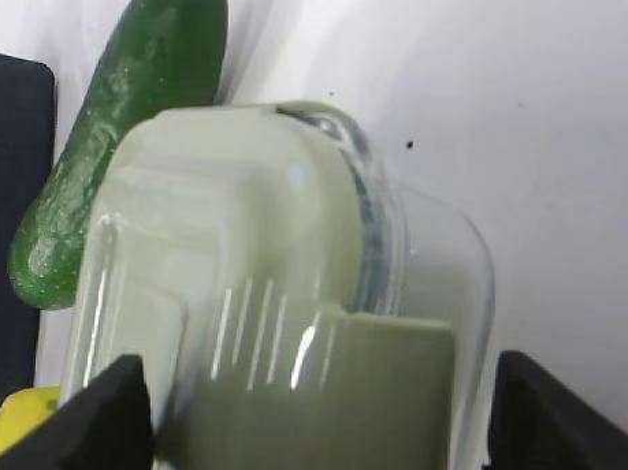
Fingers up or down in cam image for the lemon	Down
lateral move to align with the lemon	Left: 4.7 inches
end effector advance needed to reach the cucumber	5.1 inches
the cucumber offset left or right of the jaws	Left: 1.9 inches
